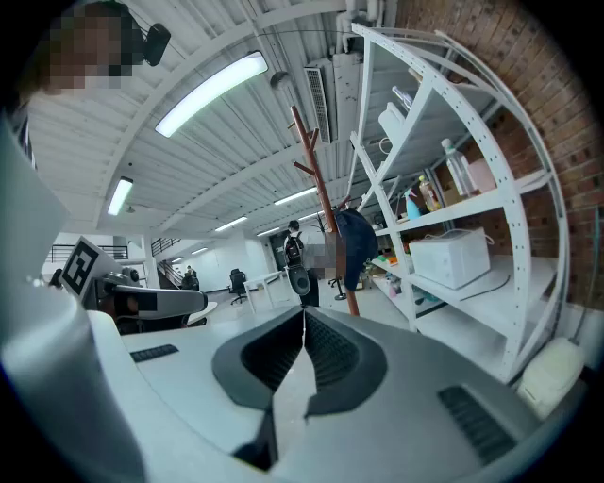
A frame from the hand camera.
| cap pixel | (x=360, y=246) |
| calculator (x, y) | Not visible. |
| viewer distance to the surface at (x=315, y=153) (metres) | 2.7 |
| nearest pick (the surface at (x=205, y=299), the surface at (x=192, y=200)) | surface at (x=205, y=299) |
